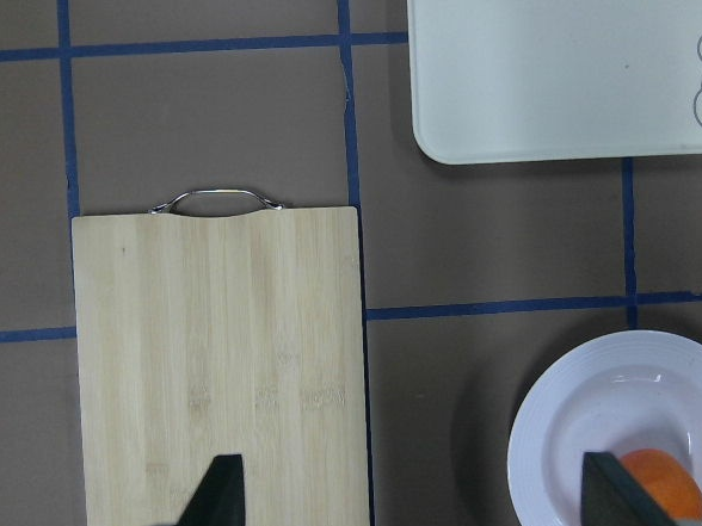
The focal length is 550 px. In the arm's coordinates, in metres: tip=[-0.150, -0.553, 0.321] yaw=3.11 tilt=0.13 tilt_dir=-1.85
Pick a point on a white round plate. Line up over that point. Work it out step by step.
White round plate: pixel (628, 391)
Where the gripper would land: (371, 340)
Offset right in the image ≈ 0.223 m
Offset up in the image ≈ -0.050 m
Image right, in the arm's axes = (cos(yaw), sin(yaw)) = (cos(3.11), sin(3.11)) = (-1.000, 0.032)
Image up, in the arm's axes = (-sin(yaw), cos(yaw)) = (-0.032, -1.000)
Move = offset right * image right + offset up * image up = 0.223 * (-1.000, 0.032) + (-0.050) * (-0.032, -1.000) = (-0.221, 0.057) m
Target = tip + move = (-0.150, -0.553) + (-0.221, 0.057) = (-0.371, -0.496) m
Distance to move = sqrt((-0.221)^2 + 0.057^2) = 0.228 m
Lined up already (within 0.02 m)? 0.228 >= 0.02, so no
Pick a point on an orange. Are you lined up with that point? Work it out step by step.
Orange: pixel (652, 466)
Where the gripper would land: (371, 340)
Offset right in the image ≈ 0.224 m
Offset up in the image ≈ -0.104 m
Image right, in the arm's axes = (cos(yaw), sin(yaw)) = (cos(3.11), sin(3.11)) = (-1.000, 0.032)
Image up, in the arm's axes = (-sin(yaw), cos(yaw)) = (-0.032, -1.000)
Move = offset right * image right + offset up * image up = 0.224 * (-1.000, 0.032) + (-0.104) * (-0.032, -1.000) = (-0.221, 0.111) m
Target = tip + move = (-0.150, -0.553) + (-0.221, 0.111) = (-0.371, -0.442) m
Distance to move = sqrt((-0.221)^2 + 0.111^2) = 0.247 m
Lined up (within 0.02 m)? 0.247 >= 0.02, so no
